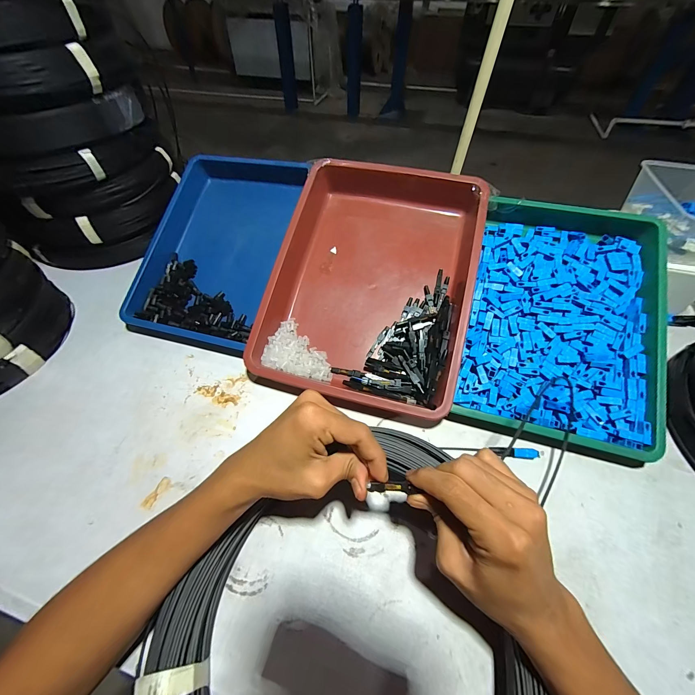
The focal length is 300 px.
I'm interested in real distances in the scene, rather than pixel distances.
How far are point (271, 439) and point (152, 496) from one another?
0.201 meters

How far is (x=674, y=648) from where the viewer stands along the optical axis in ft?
0.832

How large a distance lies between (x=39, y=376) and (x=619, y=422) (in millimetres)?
745

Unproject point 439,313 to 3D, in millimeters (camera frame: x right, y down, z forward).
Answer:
(126, -46, 410)

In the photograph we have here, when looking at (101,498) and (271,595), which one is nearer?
(271,595)

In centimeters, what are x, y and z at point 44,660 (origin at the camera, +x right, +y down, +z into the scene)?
(-19.7, 20.3, 19.5)

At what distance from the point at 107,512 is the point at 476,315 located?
0.484 metres

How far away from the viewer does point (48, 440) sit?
0.359 meters

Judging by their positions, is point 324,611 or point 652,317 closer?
point 324,611

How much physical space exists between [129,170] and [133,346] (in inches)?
11.67

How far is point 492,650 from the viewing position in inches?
9.95

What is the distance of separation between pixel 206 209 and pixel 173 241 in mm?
78

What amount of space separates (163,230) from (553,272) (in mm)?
594

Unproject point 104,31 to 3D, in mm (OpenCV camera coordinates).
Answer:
(-335, -436, 414)

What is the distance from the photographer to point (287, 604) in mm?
270

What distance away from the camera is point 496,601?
190 mm

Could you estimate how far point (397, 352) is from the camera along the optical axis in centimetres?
40.3

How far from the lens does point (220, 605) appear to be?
26.9cm

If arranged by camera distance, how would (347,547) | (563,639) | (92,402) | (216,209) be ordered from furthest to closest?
1. (216,209)
2. (92,402)
3. (347,547)
4. (563,639)

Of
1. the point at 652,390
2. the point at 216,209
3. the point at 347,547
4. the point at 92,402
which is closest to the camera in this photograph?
the point at 347,547

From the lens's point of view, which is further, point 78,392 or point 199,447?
point 78,392

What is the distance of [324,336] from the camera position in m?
0.440

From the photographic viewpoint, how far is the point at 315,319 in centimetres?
44.8
